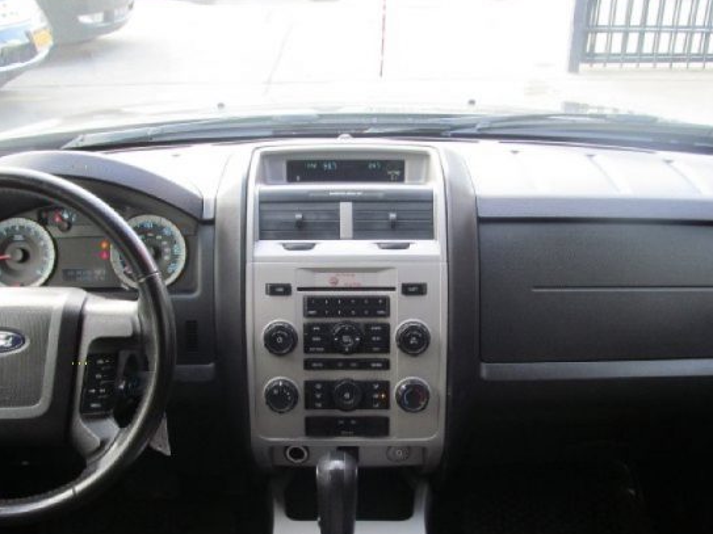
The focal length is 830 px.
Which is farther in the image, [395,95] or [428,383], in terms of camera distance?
[395,95]

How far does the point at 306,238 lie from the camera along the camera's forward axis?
82.9 inches

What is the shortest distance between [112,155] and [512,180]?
1.09m

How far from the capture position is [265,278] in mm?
2046

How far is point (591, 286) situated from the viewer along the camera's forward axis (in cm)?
217

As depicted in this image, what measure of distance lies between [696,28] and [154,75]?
2.21m

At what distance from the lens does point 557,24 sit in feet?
12.5

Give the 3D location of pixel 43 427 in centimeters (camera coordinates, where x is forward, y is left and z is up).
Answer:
(172, 66, -34)

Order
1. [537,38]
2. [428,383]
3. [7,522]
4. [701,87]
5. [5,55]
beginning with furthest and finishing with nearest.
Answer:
[537,38] → [701,87] → [5,55] → [428,383] → [7,522]

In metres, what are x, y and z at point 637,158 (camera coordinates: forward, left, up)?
(2.44, -0.81, 0.31)

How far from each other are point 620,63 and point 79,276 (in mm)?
2355

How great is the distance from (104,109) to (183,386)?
0.98m

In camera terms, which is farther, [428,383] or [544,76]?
[544,76]

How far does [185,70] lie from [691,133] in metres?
1.76

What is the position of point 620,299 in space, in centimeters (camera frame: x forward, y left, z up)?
(218, -68, -9)

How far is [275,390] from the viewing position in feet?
6.85

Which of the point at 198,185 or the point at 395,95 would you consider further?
the point at 395,95

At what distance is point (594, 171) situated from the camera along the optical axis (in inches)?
91.4

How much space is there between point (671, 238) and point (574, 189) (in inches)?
11.0

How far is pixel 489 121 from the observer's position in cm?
246

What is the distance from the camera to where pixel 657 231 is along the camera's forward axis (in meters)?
2.19

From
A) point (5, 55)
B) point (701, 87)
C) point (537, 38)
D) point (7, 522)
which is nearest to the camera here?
point (7, 522)

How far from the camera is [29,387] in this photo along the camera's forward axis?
5.57ft
